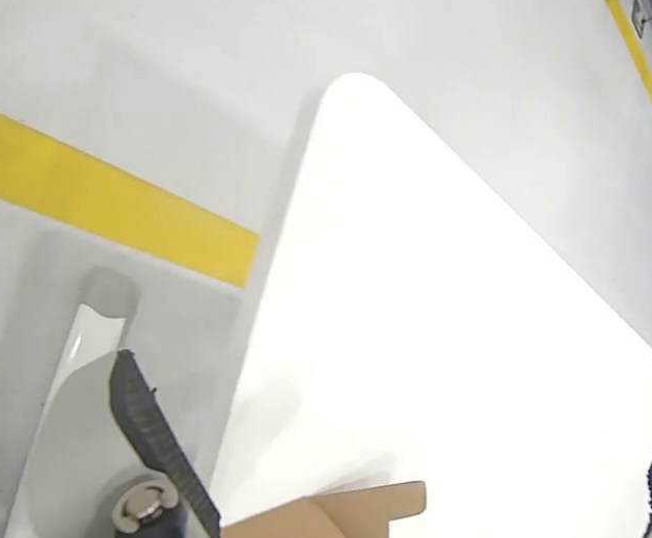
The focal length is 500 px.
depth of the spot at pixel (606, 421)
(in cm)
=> 44.9 cm.
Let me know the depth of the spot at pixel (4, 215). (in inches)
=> 28.0 in.
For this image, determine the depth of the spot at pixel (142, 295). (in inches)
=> 31.4 in.
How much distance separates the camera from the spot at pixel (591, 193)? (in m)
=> 1.781 m.
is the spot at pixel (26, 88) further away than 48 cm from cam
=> Yes.
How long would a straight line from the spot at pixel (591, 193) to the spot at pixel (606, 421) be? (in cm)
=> 156.7 cm.
